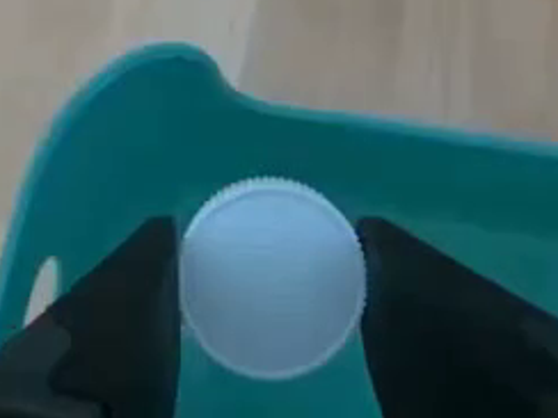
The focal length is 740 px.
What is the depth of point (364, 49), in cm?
23.2
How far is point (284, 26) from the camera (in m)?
0.24
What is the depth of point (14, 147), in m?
0.23
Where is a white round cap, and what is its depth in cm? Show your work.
Position in the image: (273, 268)
Endpoints: (272, 179), (272, 378)
Apparent span = 378 - 179 = 199 px
True span ≈ 2.6 cm
Distance = focal length × true span / apparent span = 740 × 2.6 / 199 = 9.7 cm
